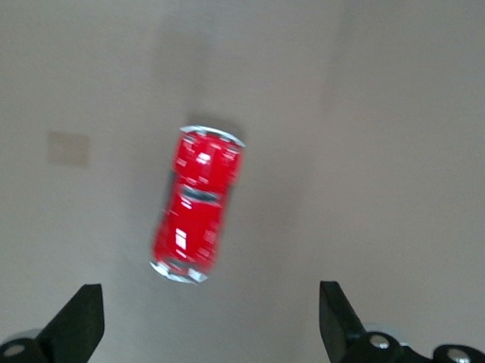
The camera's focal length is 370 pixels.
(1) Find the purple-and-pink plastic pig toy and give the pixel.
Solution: Purple-and-pink plastic pig toy not visible
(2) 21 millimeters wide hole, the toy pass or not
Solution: No
